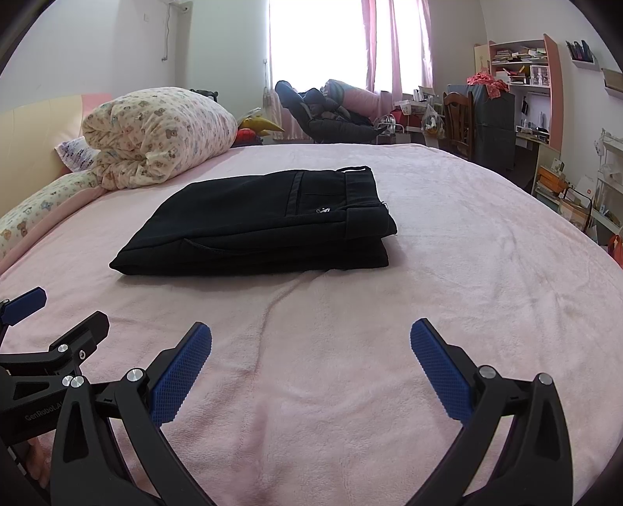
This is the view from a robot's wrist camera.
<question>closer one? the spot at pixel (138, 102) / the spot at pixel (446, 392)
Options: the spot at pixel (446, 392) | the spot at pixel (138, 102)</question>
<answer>the spot at pixel (446, 392)</answer>
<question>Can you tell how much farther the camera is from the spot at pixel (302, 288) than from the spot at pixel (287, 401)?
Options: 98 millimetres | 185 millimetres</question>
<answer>98 millimetres</answer>
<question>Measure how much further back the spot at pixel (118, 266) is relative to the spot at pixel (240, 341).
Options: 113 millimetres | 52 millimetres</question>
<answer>52 millimetres</answer>
